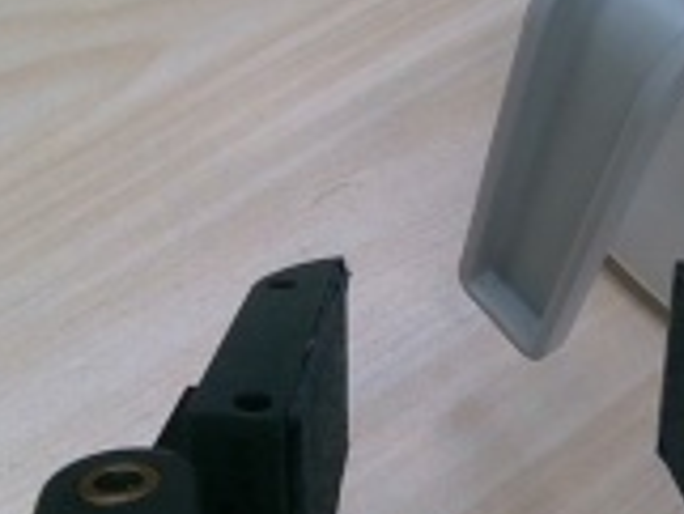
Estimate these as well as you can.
Operator: Give the depth of the surface at (469, 53) relative to the camera.
(A) 13.4 in
(B) 8.9 in
Robot: B
Operator: Order the surface at (465, 36) and the surface at (635, 307) by distance to the camera: which is closest?
(A) the surface at (635, 307)
(B) the surface at (465, 36)
Robot: A
Operator: What is the distance between the camera and the surface at (180, 231)?
(A) 14.5 in
(B) 4.1 in
(C) 7.7 in
(D) 2.2 in
Robot: C
Operator: distance from camera to the surface at (465, 184)?
(A) 5.0 in
(B) 8.0 in
(C) 12.6 in
Robot: B
